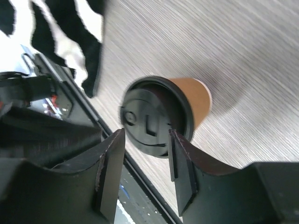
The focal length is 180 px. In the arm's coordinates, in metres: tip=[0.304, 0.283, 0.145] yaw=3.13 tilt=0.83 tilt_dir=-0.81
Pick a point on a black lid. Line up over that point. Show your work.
Black lid: pixel (149, 124)
Spot straight below the gripper: (162, 125)
Offset right in the image: about -0.015 m
Offset up in the image: about -0.003 m
Image right, in the arm's axes = (cos(yaw), sin(yaw)) = (cos(3.13), sin(3.13)) = (-1.000, 0.012)
Image up, in the arm's axes = (-sin(yaw), cos(yaw)) = (-0.012, -1.000)
Move = offset right * image right + offset up * image up = -0.015 * (-1.000, 0.012) + (-0.003) * (-0.012, -1.000) = (0.015, 0.003) m
Goal = tip + move = (0.304, 0.283) + (0.015, 0.003) = (0.319, 0.286) m
Length of the move = sqrt(0.015^2 + 0.003^2) = 0.015 m
Lined up before the move (within 0.02 m)? 0.015 < 0.02, so yes
